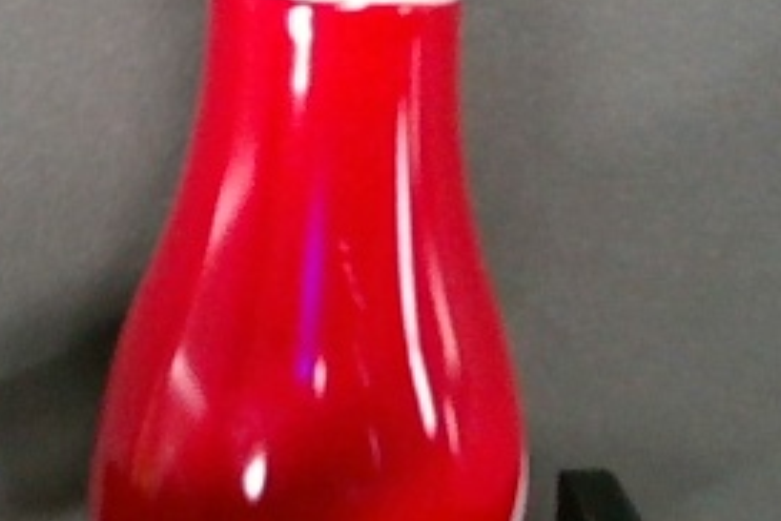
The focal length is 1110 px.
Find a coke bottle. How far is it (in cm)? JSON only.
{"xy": [313, 433], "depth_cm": 11.2}
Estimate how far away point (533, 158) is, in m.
0.152
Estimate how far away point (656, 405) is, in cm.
16.0
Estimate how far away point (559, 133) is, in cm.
15.2
